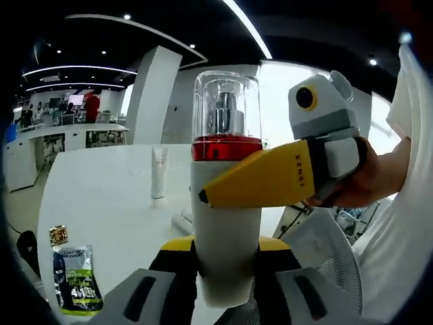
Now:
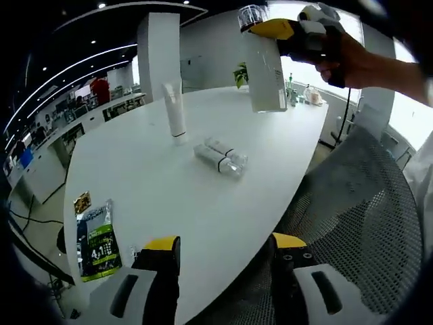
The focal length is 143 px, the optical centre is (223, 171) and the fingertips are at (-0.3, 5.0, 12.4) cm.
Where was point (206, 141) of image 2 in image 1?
[182, 211]
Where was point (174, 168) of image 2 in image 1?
[152, 231]
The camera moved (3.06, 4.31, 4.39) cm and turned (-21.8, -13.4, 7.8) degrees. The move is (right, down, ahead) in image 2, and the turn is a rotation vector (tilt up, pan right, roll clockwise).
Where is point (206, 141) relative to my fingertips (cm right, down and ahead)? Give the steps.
Same point in image 1: (182, 211)
Lens distortion: too large to triangulate
Depth by eye ≈ 35.6 cm
Right of the camera ≈ -4.4 cm
Down from the camera ≈ -7.7 cm
From the fingertips = (right, down, depth) - fingertips = (-4.4, -7.7, 35.6) - (-0.3, 5.0, 12.4) = (-4.1, -12.7, 23.2) cm
Between the fingers? no
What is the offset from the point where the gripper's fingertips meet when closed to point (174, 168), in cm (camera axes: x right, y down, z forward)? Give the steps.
Same point in image 1: (152, 231)
Lens distortion: too large to triangulate
Depth by eye ≈ 31.6 cm
Right of the camera ≈ -11.1 cm
Down from the camera ≈ -0.8 cm
From the fingertips = (right, down, depth) - fingertips = (-11.1, -0.8, 31.6) - (-0.3, 5.0, 12.4) = (-10.8, -5.8, 19.2) cm
Between the fingers? no
